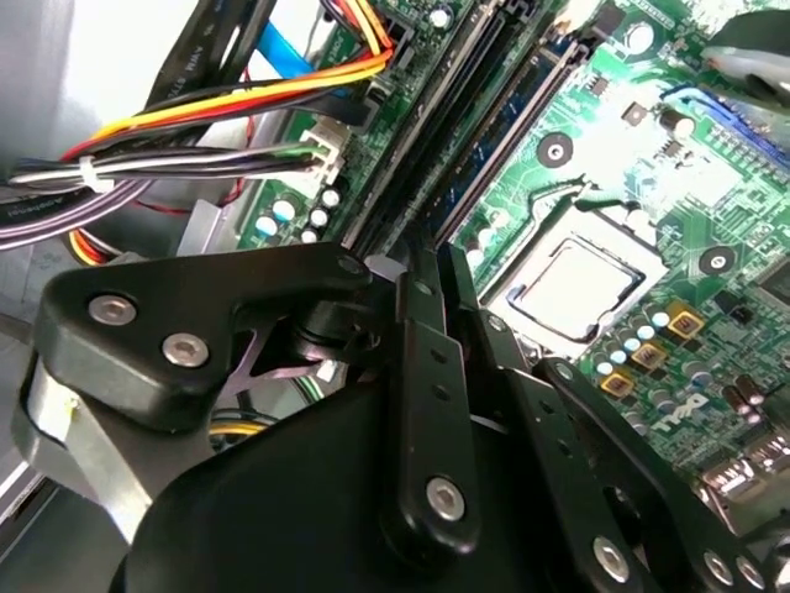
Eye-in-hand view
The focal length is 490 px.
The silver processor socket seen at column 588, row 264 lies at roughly 17.8 centimeters from the camera.
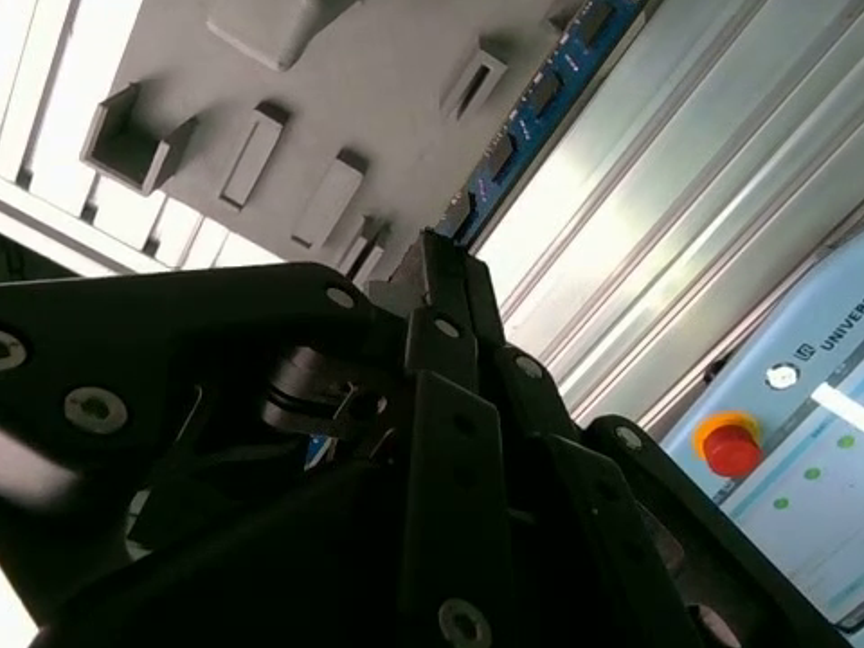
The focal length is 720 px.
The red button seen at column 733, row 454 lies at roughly 39.1 centimeters from the camera.
